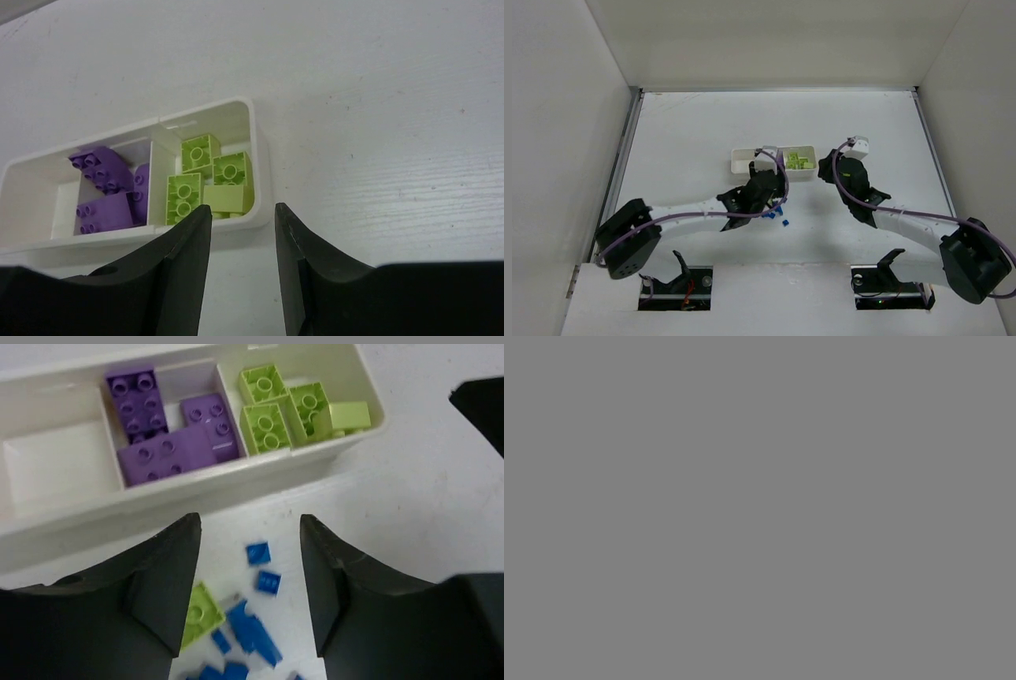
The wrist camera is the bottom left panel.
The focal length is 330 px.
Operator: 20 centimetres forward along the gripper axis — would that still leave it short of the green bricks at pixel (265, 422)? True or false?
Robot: false
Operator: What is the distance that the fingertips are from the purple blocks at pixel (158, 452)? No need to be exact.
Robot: 9 centimetres
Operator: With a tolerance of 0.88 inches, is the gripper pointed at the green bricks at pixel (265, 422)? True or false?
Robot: false
